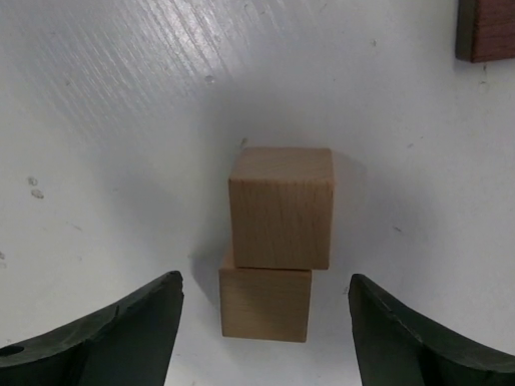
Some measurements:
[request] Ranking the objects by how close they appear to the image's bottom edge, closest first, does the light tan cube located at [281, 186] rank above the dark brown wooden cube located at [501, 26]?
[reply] yes
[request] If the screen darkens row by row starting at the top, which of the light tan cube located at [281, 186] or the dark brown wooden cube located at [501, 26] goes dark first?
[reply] the dark brown wooden cube
